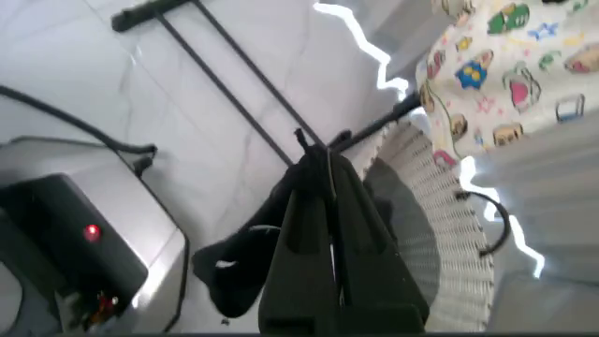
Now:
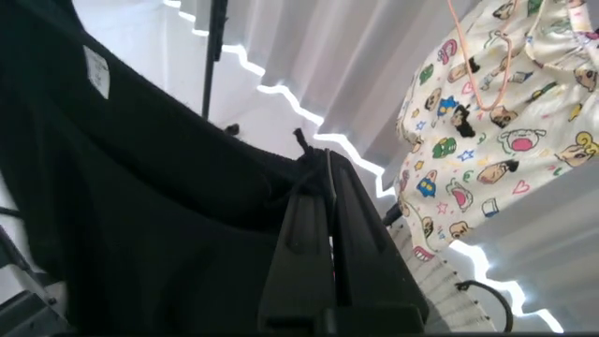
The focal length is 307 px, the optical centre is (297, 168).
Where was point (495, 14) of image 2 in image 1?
out of view
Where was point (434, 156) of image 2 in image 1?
[490, 32]
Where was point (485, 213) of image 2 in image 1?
[558, 116]
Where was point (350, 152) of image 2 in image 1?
[355, 32]
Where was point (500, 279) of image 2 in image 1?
[482, 187]
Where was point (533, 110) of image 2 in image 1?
out of view
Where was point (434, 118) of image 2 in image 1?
out of view
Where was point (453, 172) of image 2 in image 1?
[522, 55]
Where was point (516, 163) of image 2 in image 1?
out of view
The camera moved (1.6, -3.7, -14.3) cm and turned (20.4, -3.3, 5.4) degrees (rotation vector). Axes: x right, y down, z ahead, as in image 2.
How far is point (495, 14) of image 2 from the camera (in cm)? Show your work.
Match in image 1: out of view, so can't triangulate
Depth ≈ 51.8 cm
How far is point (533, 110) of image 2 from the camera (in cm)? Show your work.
Match in image 1: out of view, so can't triangulate
Depth ≈ 41.7 cm
